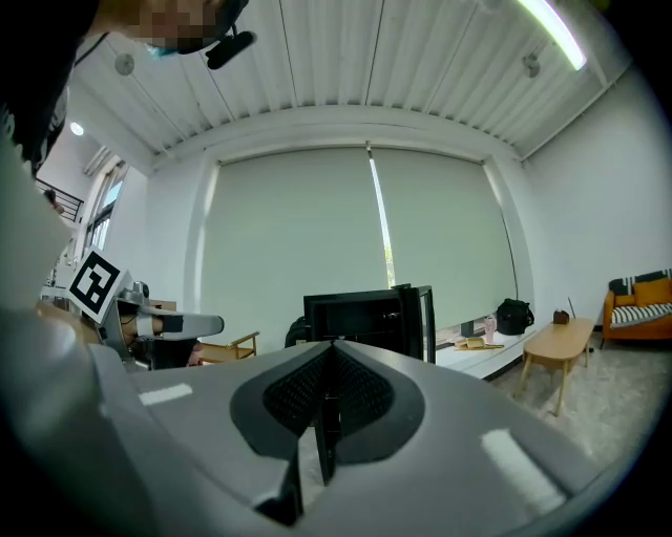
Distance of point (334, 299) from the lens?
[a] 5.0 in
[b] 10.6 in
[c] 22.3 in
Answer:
[c]
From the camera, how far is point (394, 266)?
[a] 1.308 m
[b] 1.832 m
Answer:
[a]
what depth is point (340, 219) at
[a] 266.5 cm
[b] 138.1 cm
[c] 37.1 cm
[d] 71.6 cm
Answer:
[b]
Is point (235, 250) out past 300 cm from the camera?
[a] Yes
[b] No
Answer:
[b]
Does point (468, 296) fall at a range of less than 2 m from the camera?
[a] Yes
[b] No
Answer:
[a]
